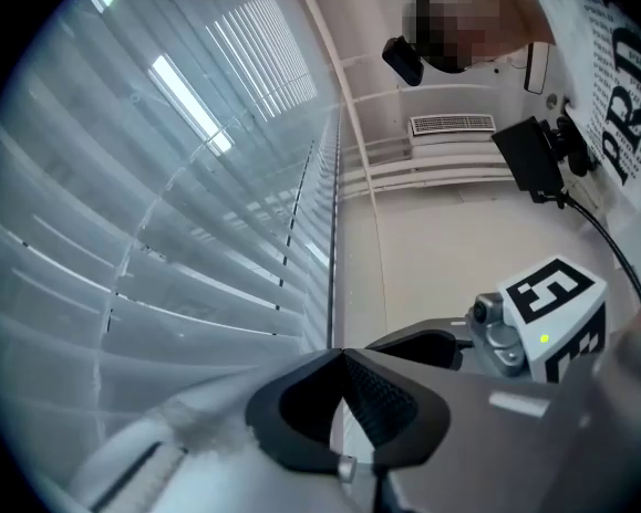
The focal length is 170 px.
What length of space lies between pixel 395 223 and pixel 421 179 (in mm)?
579

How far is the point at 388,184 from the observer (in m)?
1.62

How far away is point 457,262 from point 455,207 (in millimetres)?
771

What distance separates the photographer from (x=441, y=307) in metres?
1.28

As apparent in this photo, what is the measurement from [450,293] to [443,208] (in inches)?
41.76

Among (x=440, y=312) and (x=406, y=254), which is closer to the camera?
(x=440, y=312)

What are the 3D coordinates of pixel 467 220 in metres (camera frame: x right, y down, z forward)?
(1.722, -0.438, 1.527)

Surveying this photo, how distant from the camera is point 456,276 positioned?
1.34 m

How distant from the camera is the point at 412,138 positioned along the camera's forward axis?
4.438 feet

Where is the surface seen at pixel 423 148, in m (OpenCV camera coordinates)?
(1.054, -1.148, 1.386)

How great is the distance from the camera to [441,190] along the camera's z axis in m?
1.80

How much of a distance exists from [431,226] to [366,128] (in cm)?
136.1

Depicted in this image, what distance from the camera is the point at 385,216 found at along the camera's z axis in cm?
188.1

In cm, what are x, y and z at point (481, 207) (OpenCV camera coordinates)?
(201.2, -64.4, 153.3)

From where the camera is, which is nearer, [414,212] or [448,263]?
[448,263]

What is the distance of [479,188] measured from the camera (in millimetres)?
1646

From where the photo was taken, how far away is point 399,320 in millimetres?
1370

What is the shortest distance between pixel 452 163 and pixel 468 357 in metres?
2.13

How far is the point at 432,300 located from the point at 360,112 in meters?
2.11

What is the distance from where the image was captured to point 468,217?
1.54 m

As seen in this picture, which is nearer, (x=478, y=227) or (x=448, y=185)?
(x=478, y=227)
